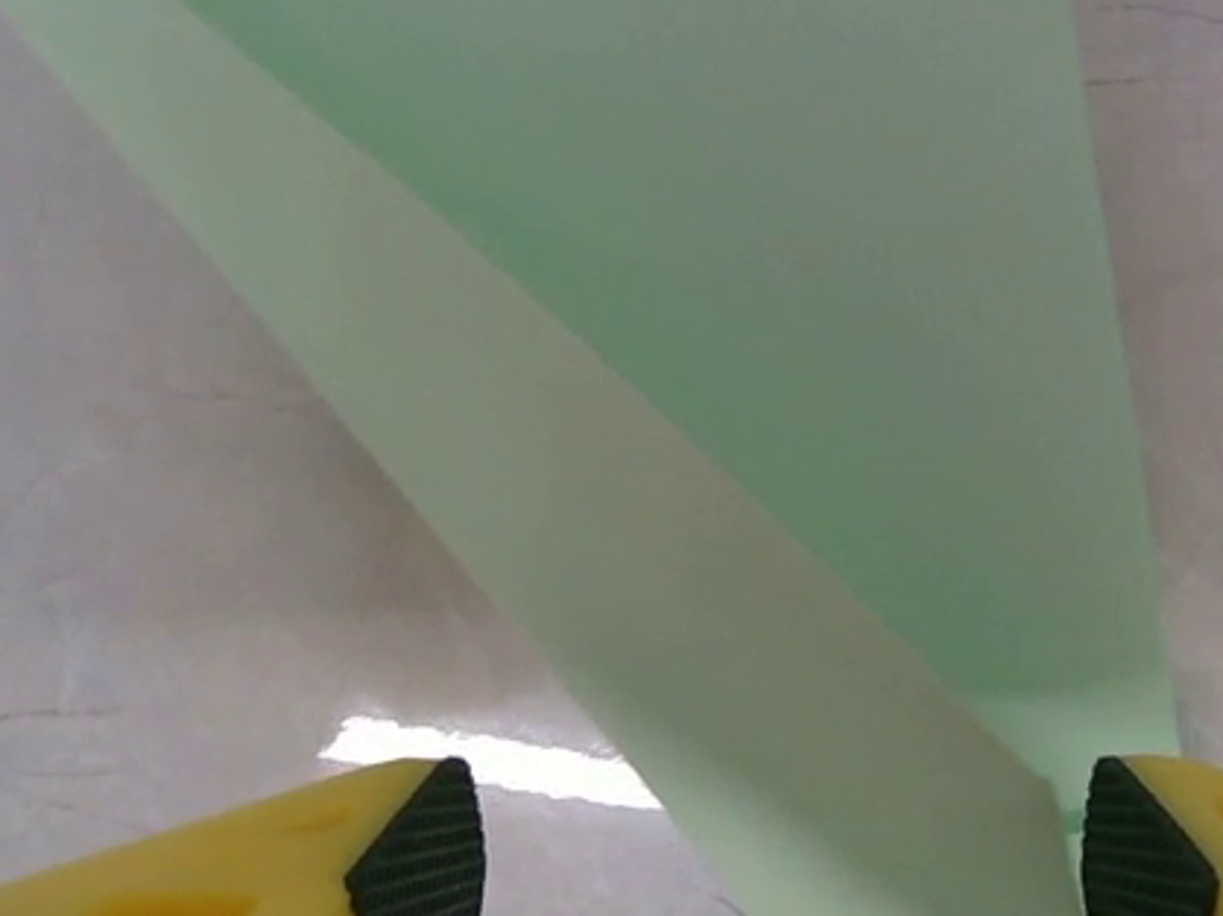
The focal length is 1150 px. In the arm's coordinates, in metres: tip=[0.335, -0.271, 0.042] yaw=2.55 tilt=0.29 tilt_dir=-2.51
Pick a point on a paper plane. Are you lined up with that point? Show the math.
Paper plane: pixel (729, 261)
Where the gripper would land: (757, 705)
Offset right in the picture ≈ -0.002 m
Offset up in the picture ≈ 0.044 m
Picture right, in the arm's axes = (cos(yaw), sin(yaw)) = (cos(2.55), sin(2.55)) = (-0.830, 0.558)
Picture up, in the arm's axes = (-sin(yaw), cos(yaw)) = (-0.558, -0.830)
Move = offset right × picture right + offset up × picture up = -0.002 × (-0.830, 0.558) + 0.044 × (-0.558, -0.830) = (-0.023, -0.038) m
New position = tip + move = (0.335, -0.271) + (-0.023, -0.038) = (0.312, -0.309) m
Length of the move = √((-0.023)² + (-0.038)²) = 0.044 m
Lined up (within 0.02 m)? 0.044 ≥ 0.02, so no
